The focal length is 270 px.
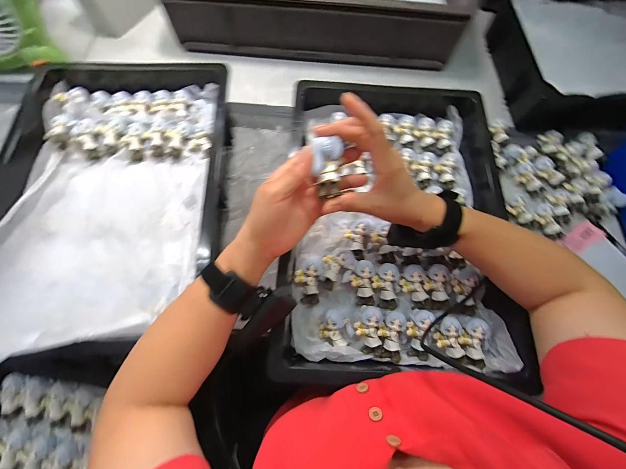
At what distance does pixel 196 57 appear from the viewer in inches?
22.16

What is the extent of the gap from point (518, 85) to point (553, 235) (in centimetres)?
25.5

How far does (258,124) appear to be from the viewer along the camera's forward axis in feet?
1.651

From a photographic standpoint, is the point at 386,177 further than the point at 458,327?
No

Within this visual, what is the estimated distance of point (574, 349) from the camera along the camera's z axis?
0.760 feet

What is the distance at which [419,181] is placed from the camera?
1.455ft

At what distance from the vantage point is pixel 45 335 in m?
0.272

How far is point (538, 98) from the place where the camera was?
1.358ft

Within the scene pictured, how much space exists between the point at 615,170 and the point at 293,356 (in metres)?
0.522

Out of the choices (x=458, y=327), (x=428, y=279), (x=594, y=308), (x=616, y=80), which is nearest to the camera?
(x=594, y=308)

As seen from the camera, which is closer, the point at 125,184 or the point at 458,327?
the point at 458,327

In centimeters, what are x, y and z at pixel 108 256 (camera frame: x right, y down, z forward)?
(-27.6, 2.9, 36.8)

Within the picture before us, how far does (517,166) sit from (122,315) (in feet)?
2.076

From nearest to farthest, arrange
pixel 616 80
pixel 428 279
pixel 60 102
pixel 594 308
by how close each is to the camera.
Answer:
pixel 594 308, pixel 428 279, pixel 60 102, pixel 616 80

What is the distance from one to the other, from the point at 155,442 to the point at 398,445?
19.4 centimetres

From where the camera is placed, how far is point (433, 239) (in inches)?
12.68

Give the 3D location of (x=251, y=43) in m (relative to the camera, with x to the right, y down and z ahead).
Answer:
(-0.125, -0.387, 0.551)

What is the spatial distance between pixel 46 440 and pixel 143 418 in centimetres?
32.5

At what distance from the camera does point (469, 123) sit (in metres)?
0.435

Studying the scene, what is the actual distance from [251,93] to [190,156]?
0.184 meters

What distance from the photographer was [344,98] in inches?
9.50

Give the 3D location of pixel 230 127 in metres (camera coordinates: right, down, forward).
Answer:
(-0.148, -0.192, 0.488)

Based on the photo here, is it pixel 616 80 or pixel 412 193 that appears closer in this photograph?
pixel 412 193
